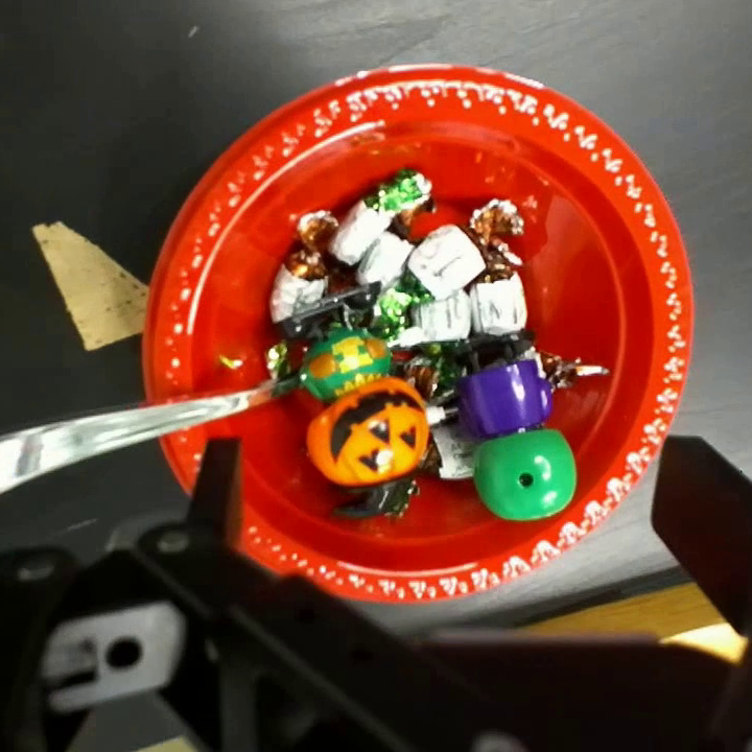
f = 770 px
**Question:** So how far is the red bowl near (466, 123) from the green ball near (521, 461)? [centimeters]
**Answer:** Looks like 10.7 cm.

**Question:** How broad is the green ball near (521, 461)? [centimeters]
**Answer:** 3.3 cm, roughly.

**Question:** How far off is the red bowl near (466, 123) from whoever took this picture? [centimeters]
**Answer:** It's roughly 22.5 cm from the lens.

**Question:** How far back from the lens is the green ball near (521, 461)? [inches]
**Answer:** Somewhere near 9.8 in.

